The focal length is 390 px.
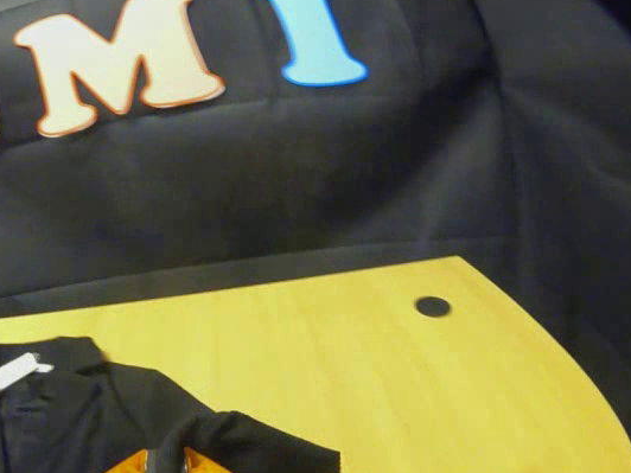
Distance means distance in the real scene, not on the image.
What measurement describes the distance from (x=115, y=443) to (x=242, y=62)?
726mm

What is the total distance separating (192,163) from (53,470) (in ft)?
2.08

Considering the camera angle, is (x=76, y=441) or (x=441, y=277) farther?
(x=441, y=277)

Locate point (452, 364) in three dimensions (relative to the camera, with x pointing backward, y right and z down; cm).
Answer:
(-42.3, 17.3, 15.1)

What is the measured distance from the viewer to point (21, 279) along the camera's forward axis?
0.69 m

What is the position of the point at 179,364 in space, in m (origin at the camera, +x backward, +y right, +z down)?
(-0.428, -0.160, 0.175)

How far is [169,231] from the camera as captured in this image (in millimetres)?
754

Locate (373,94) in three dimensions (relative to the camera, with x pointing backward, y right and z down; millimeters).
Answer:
(-762, 144, -329)

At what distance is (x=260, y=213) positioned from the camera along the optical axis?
79.0 centimetres

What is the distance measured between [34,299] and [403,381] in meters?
0.80

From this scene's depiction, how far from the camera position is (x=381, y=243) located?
877mm

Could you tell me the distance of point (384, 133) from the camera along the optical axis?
795 mm

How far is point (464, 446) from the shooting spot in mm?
304

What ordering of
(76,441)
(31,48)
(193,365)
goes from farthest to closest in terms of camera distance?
1. (31,48)
2. (193,365)
3. (76,441)

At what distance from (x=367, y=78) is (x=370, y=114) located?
0.09 metres

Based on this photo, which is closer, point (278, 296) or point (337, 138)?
point (278, 296)

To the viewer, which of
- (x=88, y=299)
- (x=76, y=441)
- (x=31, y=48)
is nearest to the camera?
(x=76, y=441)

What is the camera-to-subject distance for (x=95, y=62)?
60.8 centimetres

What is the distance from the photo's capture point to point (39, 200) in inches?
25.94

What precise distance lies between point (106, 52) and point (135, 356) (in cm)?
63.5

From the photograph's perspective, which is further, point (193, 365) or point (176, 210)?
point (176, 210)

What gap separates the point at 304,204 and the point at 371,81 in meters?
0.34

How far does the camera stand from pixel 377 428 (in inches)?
13.03
